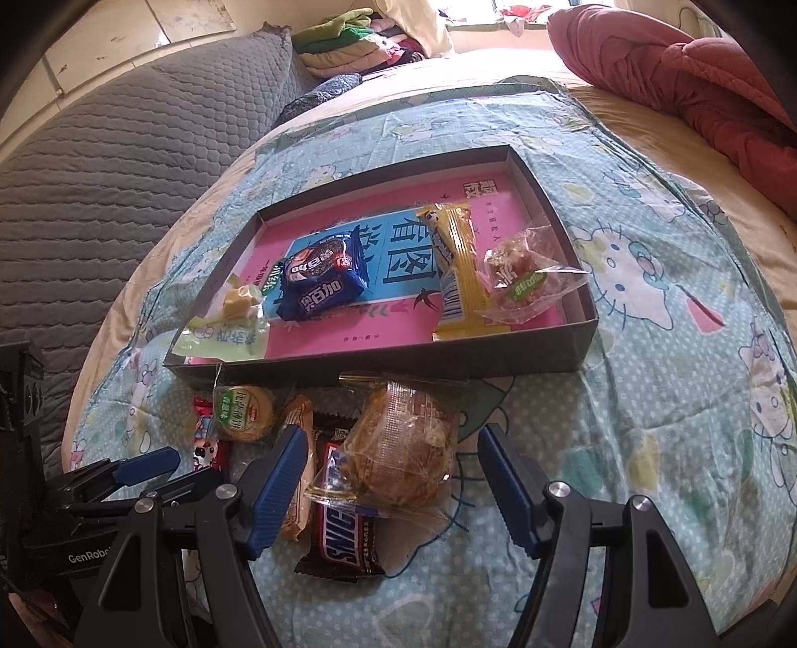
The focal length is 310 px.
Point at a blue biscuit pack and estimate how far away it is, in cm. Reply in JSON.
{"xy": [325, 275], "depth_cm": 20.0}
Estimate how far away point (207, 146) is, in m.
0.66
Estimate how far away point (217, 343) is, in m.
0.21
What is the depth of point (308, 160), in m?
0.46
